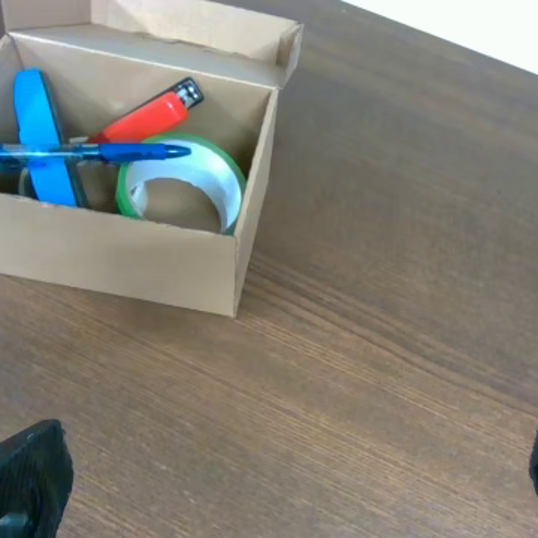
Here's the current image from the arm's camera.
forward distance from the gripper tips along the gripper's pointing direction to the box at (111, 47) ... 31 centimetres
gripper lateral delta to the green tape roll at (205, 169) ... Left: 8 centimetres
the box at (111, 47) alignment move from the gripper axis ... Left: 14 centimetres, up: 7 centimetres
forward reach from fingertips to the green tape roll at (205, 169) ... 29 centimetres
